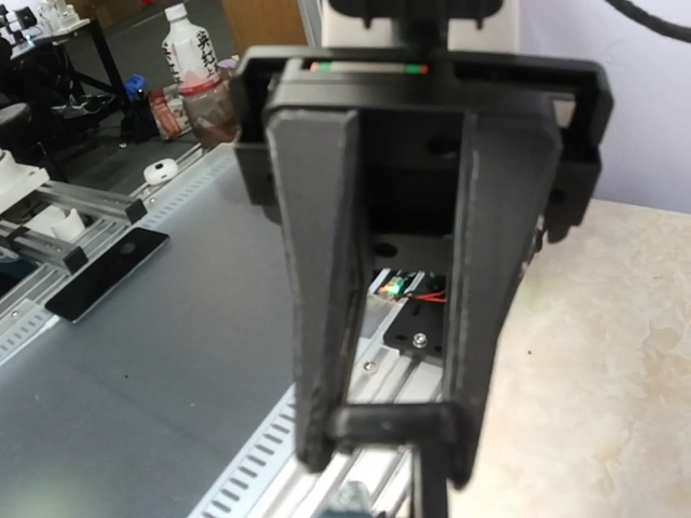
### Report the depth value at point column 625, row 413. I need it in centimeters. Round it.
34 centimeters.

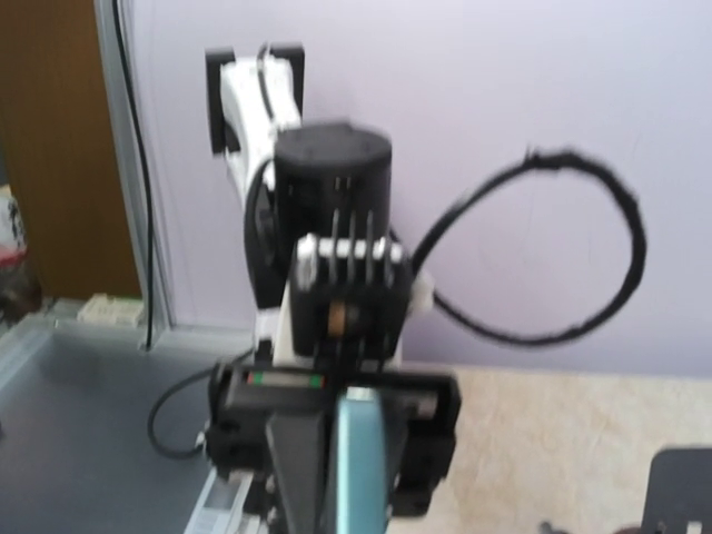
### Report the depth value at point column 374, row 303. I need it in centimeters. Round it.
16 centimeters.

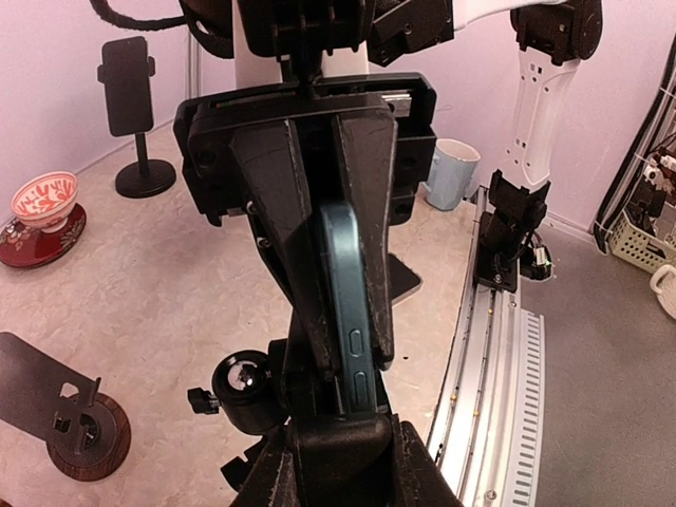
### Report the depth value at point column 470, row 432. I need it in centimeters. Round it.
34 centimeters.

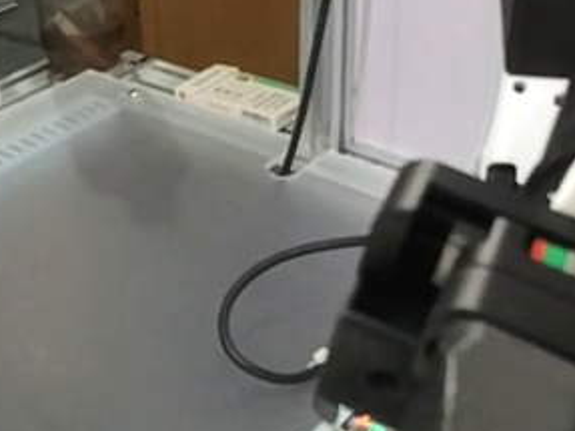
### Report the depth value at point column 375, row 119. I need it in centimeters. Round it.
75 centimeters.

